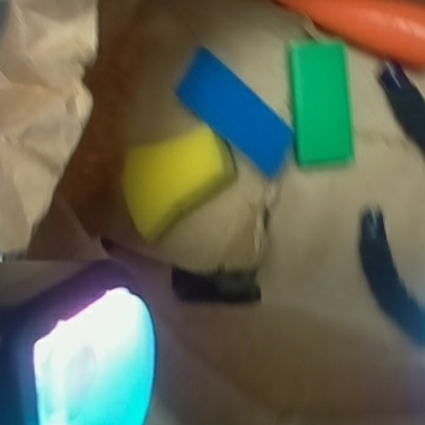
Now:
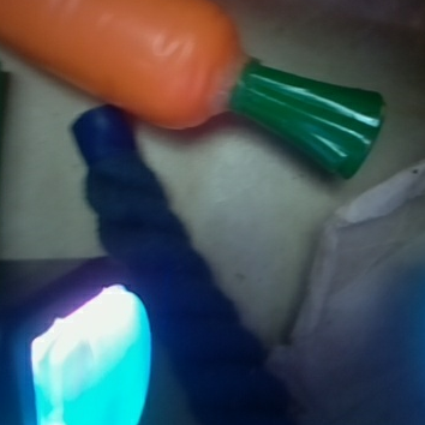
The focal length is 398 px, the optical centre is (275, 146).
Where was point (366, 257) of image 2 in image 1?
out of view
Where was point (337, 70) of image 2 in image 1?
out of view
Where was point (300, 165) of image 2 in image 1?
out of view
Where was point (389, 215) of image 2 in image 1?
out of view
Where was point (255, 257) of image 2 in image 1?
out of view
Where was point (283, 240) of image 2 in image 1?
out of view
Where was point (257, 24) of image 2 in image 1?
out of view
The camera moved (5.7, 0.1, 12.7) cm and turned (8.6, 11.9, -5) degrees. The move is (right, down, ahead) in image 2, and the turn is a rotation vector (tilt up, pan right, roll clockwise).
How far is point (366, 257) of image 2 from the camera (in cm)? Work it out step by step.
In image 1: out of view, so can't triangulate
Depth by eye ≈ 8.9 cm
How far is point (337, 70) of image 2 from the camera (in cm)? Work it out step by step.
In image 1: out of view, so can't triangulate
Depth by eye ≈ 9.6 cm
